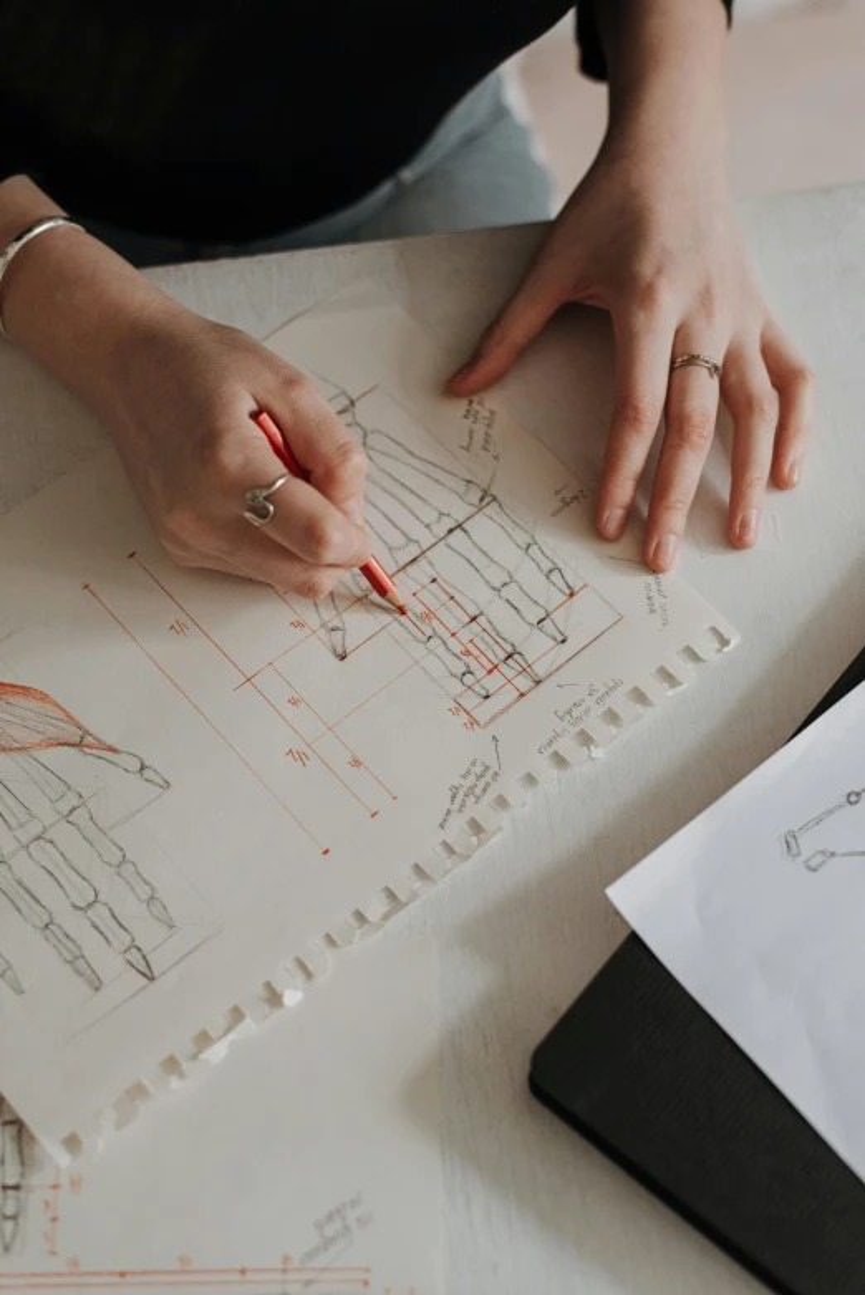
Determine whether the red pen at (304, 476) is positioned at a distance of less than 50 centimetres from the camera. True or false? False.
